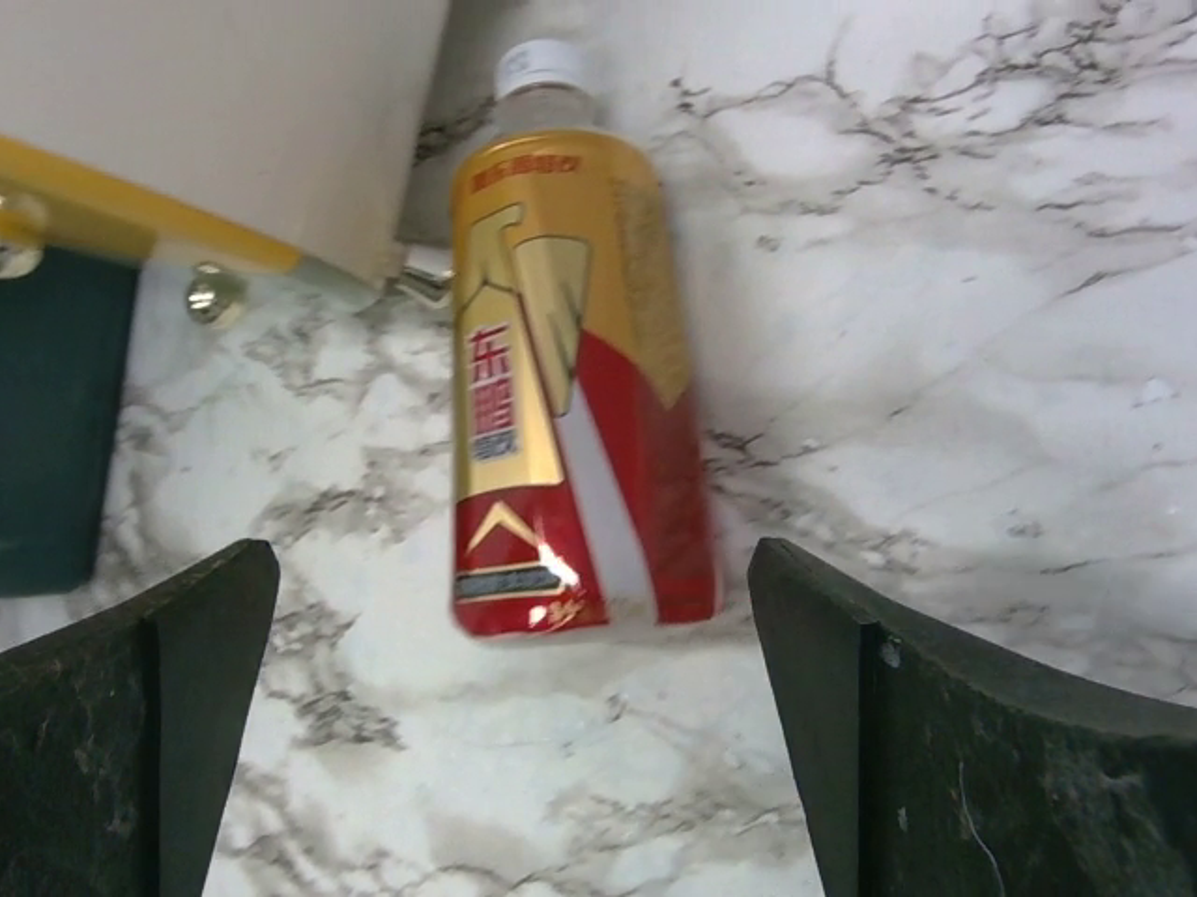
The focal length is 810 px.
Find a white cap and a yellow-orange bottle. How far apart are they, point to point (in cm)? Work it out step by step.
White cap: at (547, 60), depth ≈ 25.0 cm
Yellow-orange bottle: at (586, 546), depth ≈ 19.8 cm
Gap across the image ≈ 14.5 cm
Depth gap = 25.0 − 19.8 = 5.2 cm
Distance = √(gap across the image² + depth gap²) = √(14.5² + 5.2²) = 15.4 cm
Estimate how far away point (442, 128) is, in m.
0.341
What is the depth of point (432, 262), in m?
0.308
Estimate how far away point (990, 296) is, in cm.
20.5
